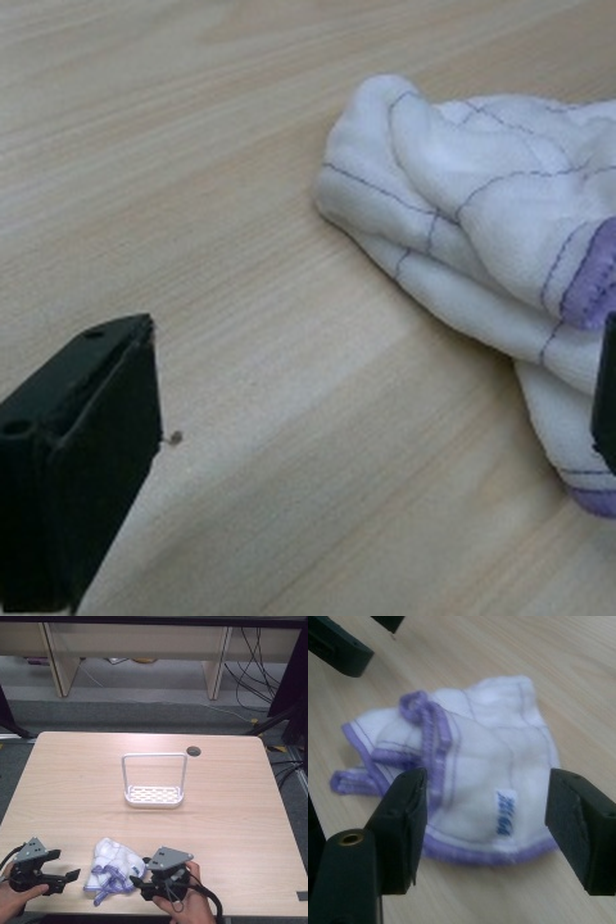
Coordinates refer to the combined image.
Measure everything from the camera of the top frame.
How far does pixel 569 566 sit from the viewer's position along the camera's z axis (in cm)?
13.0

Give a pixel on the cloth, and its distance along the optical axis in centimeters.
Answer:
(555,237), 13.5 centimeters

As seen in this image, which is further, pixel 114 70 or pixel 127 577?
pixel 114 70

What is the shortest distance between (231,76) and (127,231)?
0.253 feet

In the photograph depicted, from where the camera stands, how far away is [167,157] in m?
0.180

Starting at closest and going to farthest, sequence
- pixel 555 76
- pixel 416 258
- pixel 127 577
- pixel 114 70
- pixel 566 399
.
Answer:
pixel 127 577
pixel 566 399
pixel 416 258
pixel 114 70
pixel 555 76

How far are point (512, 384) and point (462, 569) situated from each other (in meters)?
0.051

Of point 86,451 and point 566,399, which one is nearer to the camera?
point 86,451

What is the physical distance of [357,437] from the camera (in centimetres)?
14.0

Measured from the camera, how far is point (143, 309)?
0.150 m

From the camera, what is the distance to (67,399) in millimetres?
72

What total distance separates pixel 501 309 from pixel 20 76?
166 millimetres

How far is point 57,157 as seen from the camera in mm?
174

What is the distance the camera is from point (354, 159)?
0.167 meters

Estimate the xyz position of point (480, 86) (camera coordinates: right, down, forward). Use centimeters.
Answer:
(6.8, -8.7, 22.4)

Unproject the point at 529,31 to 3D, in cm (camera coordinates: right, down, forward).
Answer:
(9.9, -12.3, 25.3)

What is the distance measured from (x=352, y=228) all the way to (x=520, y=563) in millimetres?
99

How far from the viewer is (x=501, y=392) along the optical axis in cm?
15.3
